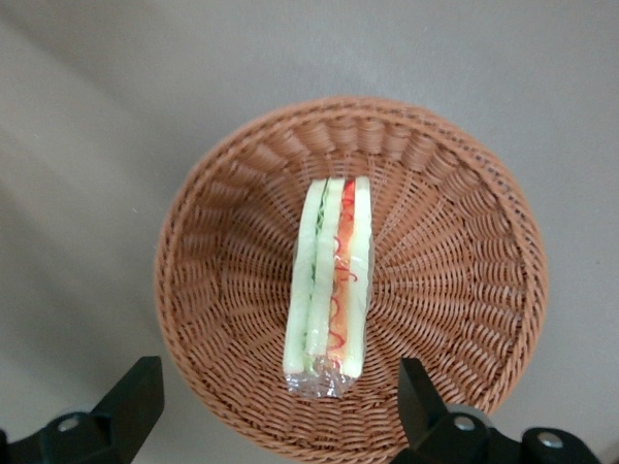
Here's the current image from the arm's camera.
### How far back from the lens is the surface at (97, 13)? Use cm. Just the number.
32.6

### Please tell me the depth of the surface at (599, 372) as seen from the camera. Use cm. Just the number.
35.4

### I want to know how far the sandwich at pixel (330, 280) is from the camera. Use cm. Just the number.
24.9

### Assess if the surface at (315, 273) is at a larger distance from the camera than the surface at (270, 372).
No.

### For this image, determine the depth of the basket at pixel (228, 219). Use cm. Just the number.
33.2

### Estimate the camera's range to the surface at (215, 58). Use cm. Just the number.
32.7

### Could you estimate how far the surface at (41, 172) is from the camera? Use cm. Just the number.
35.3

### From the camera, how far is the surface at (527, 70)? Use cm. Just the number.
31.4

